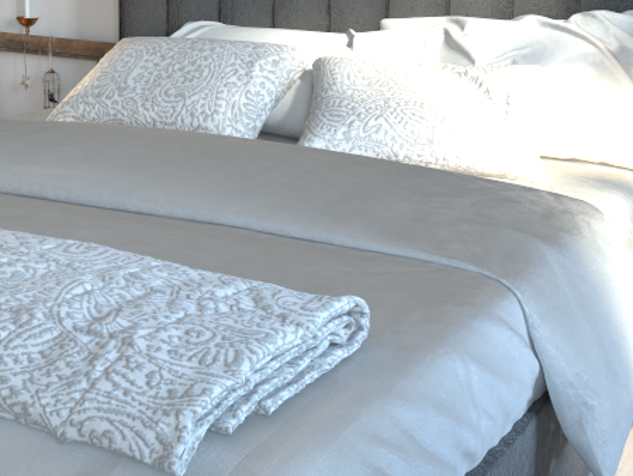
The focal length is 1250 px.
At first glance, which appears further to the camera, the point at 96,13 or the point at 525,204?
the point at 96,13

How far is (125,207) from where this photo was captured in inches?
82.6

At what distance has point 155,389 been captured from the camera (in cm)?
128

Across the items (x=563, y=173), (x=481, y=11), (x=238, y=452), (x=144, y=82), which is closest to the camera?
(x=238, y=452)

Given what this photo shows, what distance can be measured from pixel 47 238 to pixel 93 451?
48 cm

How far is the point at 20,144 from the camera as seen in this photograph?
91.0 inches

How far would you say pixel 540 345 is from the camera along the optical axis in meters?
1.82

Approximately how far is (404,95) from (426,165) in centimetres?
16

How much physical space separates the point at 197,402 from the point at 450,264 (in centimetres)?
69

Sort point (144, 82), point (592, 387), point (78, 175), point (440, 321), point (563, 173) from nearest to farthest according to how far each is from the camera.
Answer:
point (440, 321) → point (592, 387) → point (78, 175) → point (563, 173) → point (144, 82)

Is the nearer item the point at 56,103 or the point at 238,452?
the point at 238,452

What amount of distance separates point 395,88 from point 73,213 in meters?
0.85

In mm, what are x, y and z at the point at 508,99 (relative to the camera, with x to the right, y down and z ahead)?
(403, -291, 2590)

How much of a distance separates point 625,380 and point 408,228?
0.41 meters

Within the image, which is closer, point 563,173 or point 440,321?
point 440,321

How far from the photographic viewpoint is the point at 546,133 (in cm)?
270

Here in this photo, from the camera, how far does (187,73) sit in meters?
2.75

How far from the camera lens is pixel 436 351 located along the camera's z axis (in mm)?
1562

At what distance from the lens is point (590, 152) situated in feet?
8.77

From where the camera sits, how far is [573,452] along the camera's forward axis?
7.11 feet

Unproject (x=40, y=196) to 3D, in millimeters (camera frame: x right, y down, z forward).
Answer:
(-476, -72, 2179)

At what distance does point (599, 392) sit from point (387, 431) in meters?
0.57

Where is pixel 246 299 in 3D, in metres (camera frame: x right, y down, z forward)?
(-0.08, 0.07, 1.48)
